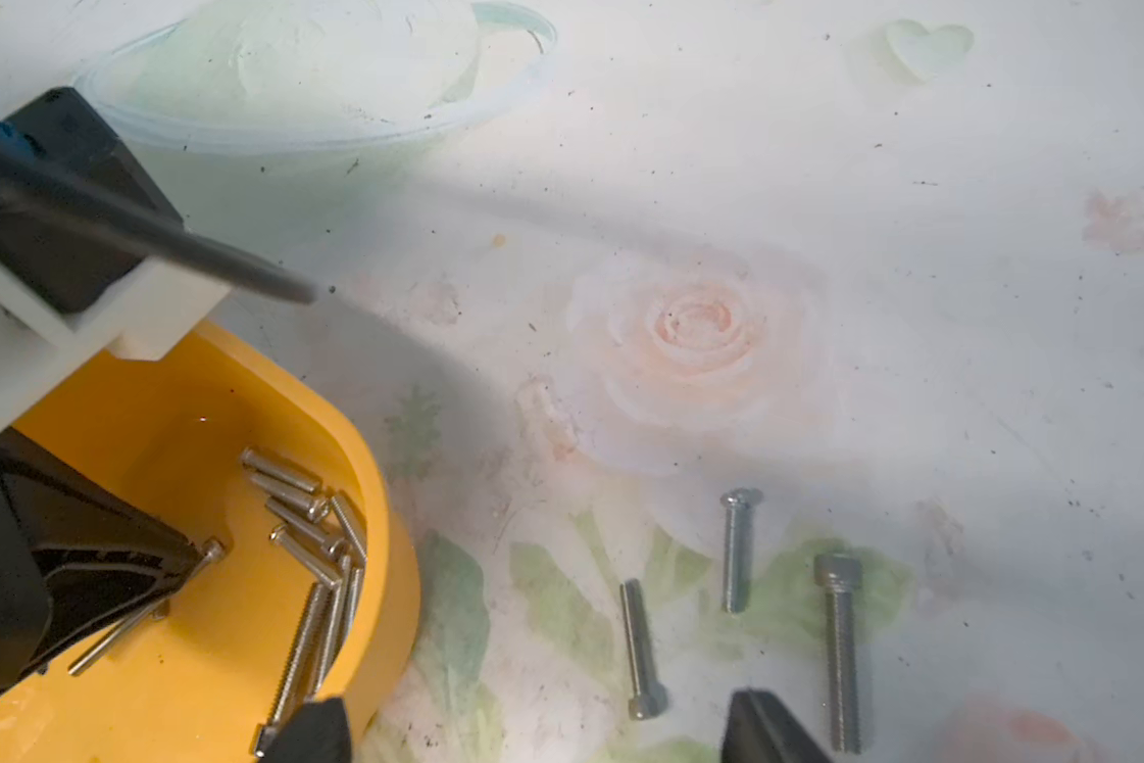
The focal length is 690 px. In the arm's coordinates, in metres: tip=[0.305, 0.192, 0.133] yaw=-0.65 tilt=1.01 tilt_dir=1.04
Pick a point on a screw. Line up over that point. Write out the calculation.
Screw: pixel (646, 694)
Going straight down, the gripper lands at: (599, 750)
Offset right in the image ≈ 0.015 m
Offset up in the image ≈ 0.014 m
Image right, in the arm's axes = (cos(yaw), sin(yaw)) = (cos(-0.65), sin(-0.65)) = (0.796, -0.605)
Image up, in the arm's axes = (-sin(yaw), cos(yaw)) = (0.605, 0.796)
Move = offset right * image right + offset up * image up = 0.015 * (0.796, -0.605) + 0.014 * (0.605, 0.796) = (0.020, 0.002) m
Goal = tip + move = (0.305, 0.192) + (0.020, 0.002) = (0.325, 0.194) m
Distance to move = sqrt(0.020^2 + 0.002^2) = 0.02010 m
Lined up already (within 0.02 m)? 0.02010 >= 0.02, so no
